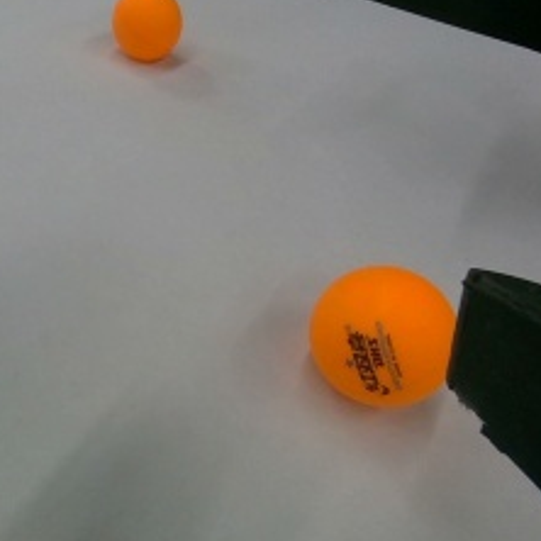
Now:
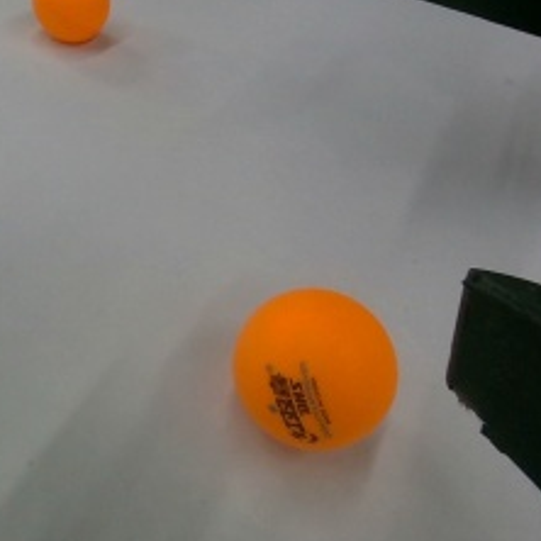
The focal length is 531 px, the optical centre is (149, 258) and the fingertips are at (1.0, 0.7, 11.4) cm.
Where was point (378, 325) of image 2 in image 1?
[443, 298]
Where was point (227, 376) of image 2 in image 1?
[303, 341]
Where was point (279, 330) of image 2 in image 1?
[355, 297]
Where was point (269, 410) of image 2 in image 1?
[345, 365]
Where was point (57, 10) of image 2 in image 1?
[134, 31]
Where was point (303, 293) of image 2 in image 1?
[376, 269]
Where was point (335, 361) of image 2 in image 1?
[407, 323]
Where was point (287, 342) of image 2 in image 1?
[363, 306]
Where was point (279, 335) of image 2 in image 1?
[355, 301]
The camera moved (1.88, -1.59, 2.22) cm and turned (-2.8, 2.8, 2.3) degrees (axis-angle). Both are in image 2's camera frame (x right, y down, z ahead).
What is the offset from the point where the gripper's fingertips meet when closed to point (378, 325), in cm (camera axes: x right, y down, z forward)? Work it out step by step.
Match in image 1: (443, 298)
Lens distortion: small
With the camera's turn undone = (443, 298) rotated by (2.8, -2.8, -2.3) degrees = (410, 260)
Disparity in y = 260 − 325 = -65 px
Pixels from centre = 260 − 258 = 2 px
Depth = (focal length × move down − pixels from centre × move ahead) ÷ disparity = (531 × (-1.59) − 2 × 2.22) ÷ (-65) = (-844.29 − 4.44) ÷ (-65) = -848.73 ÷ (-65) = 13.1 cm
Right of the camera = (x − centre x) × depth ÷ focal length = (378 − 149) × 13.1 ÷ 531 = 5.6 cm
Down from the camera = (y − centre y) × depth ÷ focal length = (325 − 258) × 13.1 ÷ 531 = 1.7 cm
From the fingertips = (right, down, depth) − fingertips = (5.6, 1.7, 13.1) − (1.0, 0.7, 11.4) = (4.6, 1.0, 1.7) cm
Between the fingers? maybe
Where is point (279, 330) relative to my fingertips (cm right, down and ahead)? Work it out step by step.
Match in image 1: (355, 297)
Lens distortion: small
With the camera's turn undone = (355, 297) rotated by (2.8, -2.8, -2.3) degrees = (326, 263)
Disparity in y = 263 − 330 = -67 px
Pixels from centre = 263 − 258 = 5 px
Depth = (focal length × move down − pixels from centre × move ahead) ÷ disparity = (531 × (-1.59) − 5 × 2.22) ÷ (-67) = (-844.29 − 11.1) ÷ (-67) = -855.39 ÷ (-67) = 12.8 cm
Right of the camera = (x − centre x) × depth ÷ focal length = (279 − 149) × 12.8 ÷ 531 = 3.1 cm
Down from the camera = (y − centre y) × depth ÷ focal length = (330 − 258) × 12.8 ÷ 531 = 1.7 cm
From the fingertips = (right, down, depth) − fingertips = (3.1, 1.7, 12.8) − (1.0, 0.7, 11.4) = (2.1, 1.0, 1.4) cm
Between the fingers? maybe
